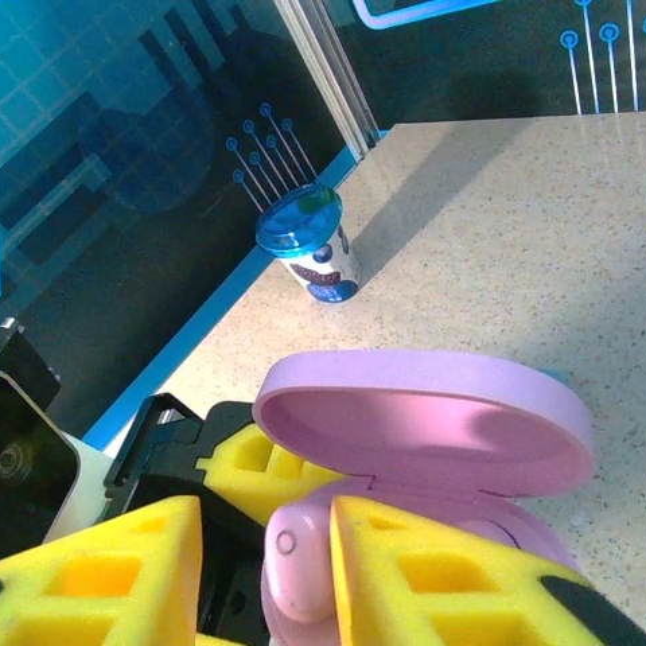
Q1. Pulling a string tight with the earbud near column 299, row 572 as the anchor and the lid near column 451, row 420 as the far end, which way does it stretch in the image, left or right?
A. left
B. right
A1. B.

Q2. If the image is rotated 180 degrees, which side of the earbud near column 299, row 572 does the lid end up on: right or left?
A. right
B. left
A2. B.

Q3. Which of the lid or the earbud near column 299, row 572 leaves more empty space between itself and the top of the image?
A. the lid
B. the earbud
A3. B.

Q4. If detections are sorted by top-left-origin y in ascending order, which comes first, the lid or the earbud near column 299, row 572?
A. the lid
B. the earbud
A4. A.

